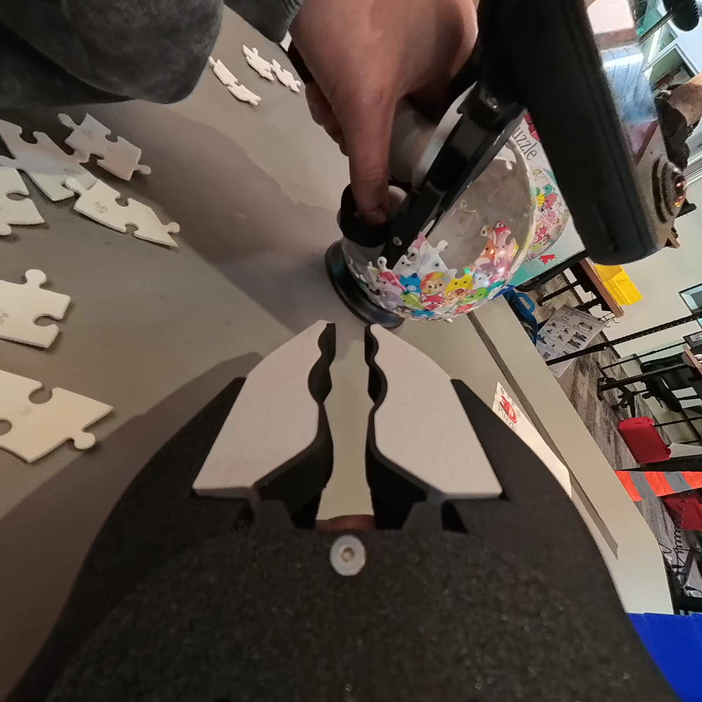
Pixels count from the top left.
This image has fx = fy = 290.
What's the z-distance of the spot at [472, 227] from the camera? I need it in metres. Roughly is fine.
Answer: 0.17 metres.
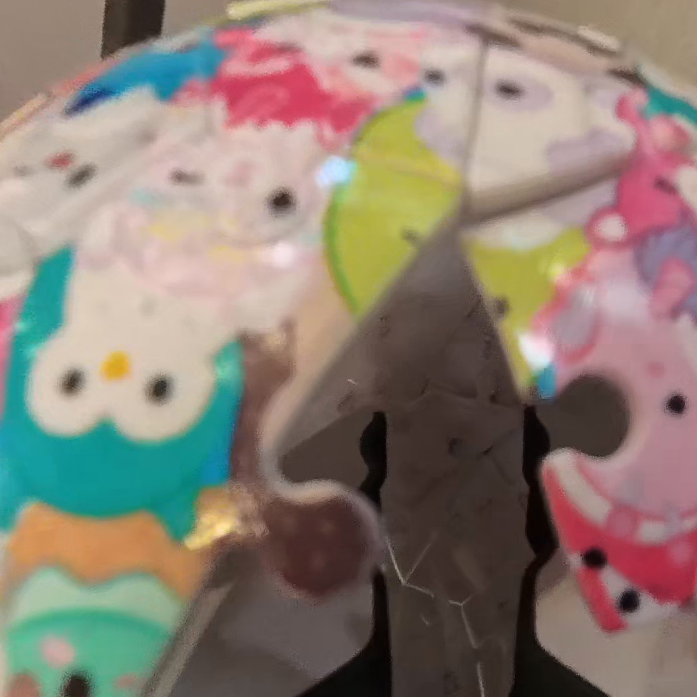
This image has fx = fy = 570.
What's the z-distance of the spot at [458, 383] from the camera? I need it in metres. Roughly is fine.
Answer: 0.14 metres.
